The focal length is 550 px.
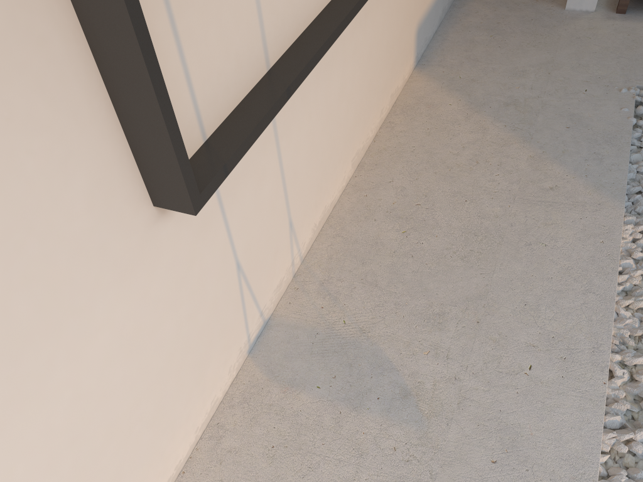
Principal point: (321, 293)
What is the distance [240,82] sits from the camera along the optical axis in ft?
4.41

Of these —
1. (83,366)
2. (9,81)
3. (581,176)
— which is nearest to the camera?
(9,81)

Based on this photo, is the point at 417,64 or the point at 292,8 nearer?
the point at 292,8

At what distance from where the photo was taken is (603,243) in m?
2.03

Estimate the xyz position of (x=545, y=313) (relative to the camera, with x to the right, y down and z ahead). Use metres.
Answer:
(0.74, 0.07, 1.84)

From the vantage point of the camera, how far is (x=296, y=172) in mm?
1832

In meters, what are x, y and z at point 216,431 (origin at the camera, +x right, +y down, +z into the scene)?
(-0.31, 0.41, 1.66)

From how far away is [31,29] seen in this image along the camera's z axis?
81 cm

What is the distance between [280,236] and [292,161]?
0.81 ft

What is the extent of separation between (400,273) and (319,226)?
388 millimetres

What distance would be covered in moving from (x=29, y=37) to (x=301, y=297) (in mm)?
1275

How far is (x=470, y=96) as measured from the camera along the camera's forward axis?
2.73m

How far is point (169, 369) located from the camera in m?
1.39

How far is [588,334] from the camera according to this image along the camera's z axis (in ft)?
5.82

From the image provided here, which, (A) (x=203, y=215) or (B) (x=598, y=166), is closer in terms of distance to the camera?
(A) (x=203, y=215)

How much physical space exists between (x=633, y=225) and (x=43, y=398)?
2.08 metres

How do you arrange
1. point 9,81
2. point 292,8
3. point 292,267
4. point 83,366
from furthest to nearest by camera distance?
point 292,267 → point 292,8 → point 83,366 → point 9,81

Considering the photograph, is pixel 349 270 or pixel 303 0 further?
pixel 349 270

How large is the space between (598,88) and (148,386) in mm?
2537

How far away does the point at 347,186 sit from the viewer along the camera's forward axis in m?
2.36

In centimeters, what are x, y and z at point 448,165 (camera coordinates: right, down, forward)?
(55, -55, 240)

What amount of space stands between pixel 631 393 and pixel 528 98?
5.25ft

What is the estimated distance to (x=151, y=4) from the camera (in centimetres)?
100
